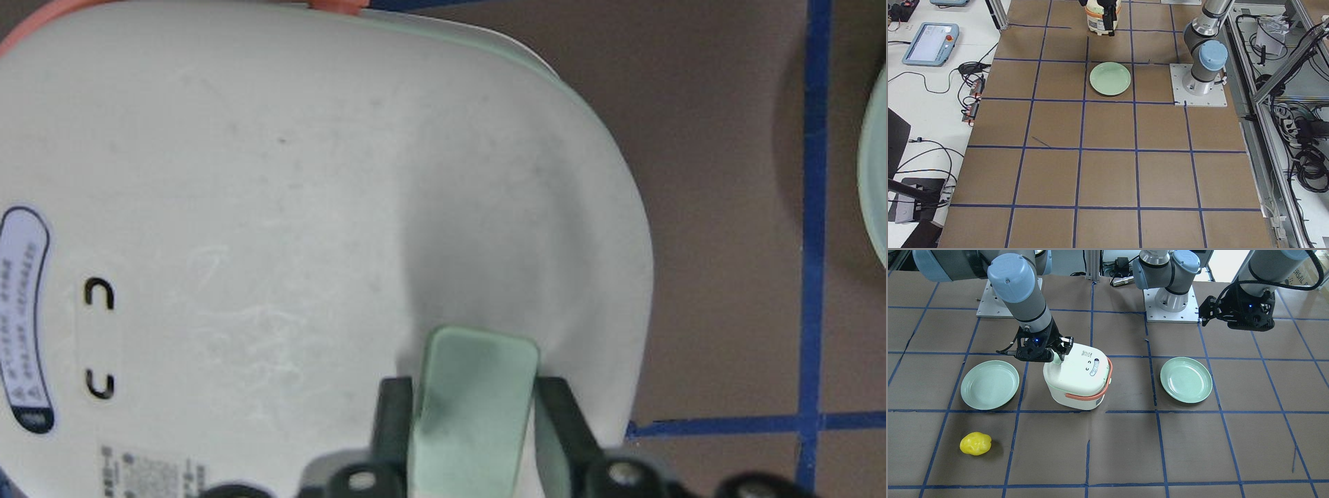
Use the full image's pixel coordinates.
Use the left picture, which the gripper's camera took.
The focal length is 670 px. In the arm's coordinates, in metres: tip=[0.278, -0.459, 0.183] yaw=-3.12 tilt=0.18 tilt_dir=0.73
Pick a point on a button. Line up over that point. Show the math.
Button: at (472, 390)
Where the gripper would land: (474, 422)
Offset right in the image ≈ -0.001 m
Offset up in the image ≈ 0.008 m
Image right, in the arm's axes = (cos(yaw), sin(yaw)) = (cos(-3.12), sin(-3.12)) = (-1.000, -0.022)
Image up, in the arm's axes = (-sin(yaw), cos(yaw)) = (0.022, -1.000)
Move = offset right * image right + offset up * image up = -0.001 * (-1.000, -0.022) + 0.008 * (0.022, -1.000) = (0.001, -0.008) m
Target = tip + move = (0.278, -0.459) + (0.001, -0.008) = (0.279, -0.467) m
Distance to move = sqrt(0.001^2 + (-0.008)^2) = 0.008 m
Already lined up (within 0.02 m)? 0.008 < 0.02, so yes
